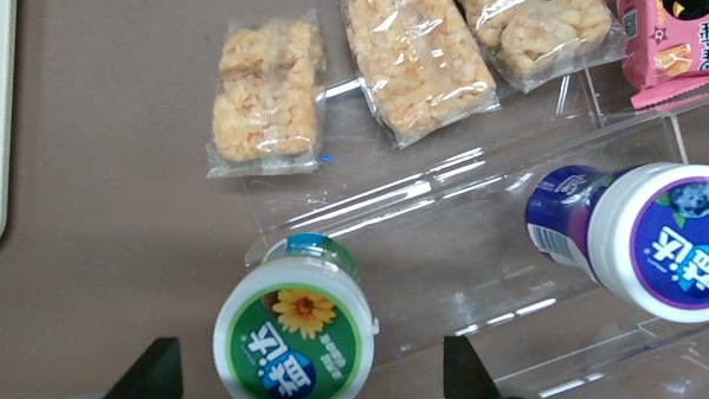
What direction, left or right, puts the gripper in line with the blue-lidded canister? right
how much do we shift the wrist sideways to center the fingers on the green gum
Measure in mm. 7 mm to the left
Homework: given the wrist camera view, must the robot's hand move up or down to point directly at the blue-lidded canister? up
